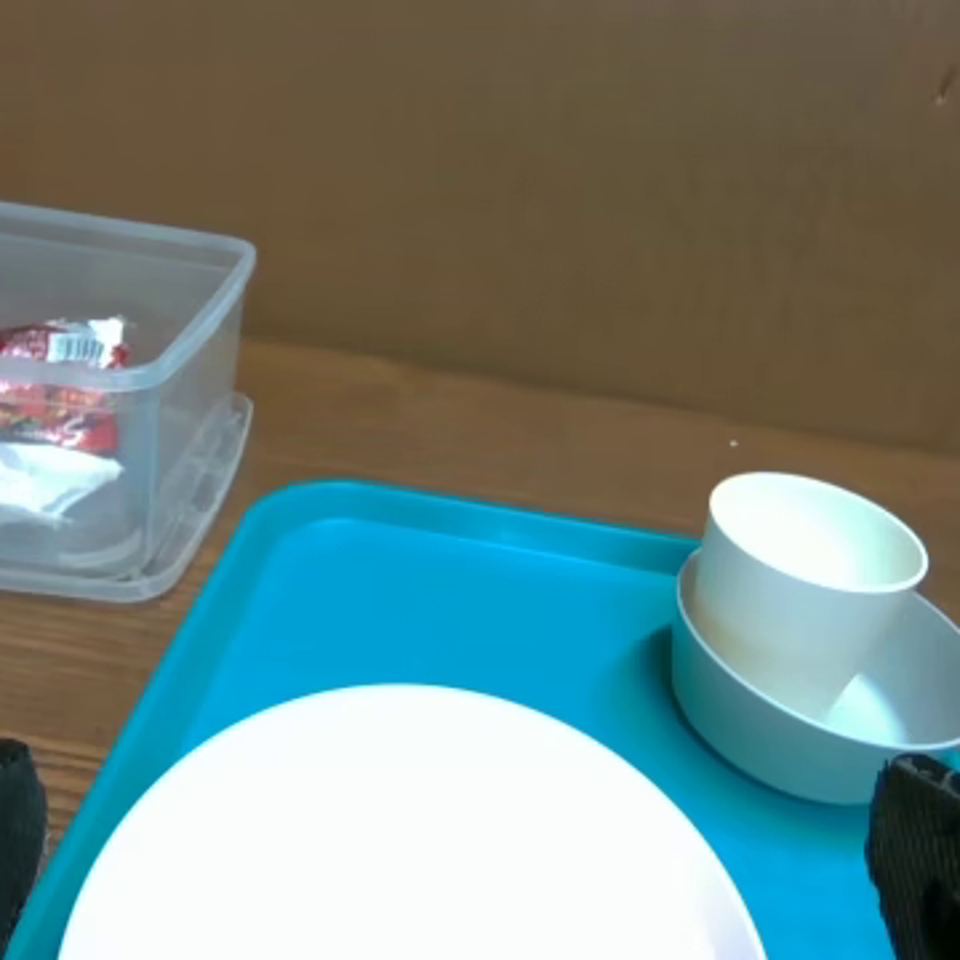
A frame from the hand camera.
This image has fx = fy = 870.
Query: Figure out the distance from the fingertips to the red snack wrapper.
Result: 28 cm.
Query: Is the tray @ (x=385, y=585) found on the right side of the jaws from the camera's view? True or false?
Result: False.
Query: how far ahead of the gripper tips is the tray @ (x=385, y=585) along its axis
Result: 26 cm.
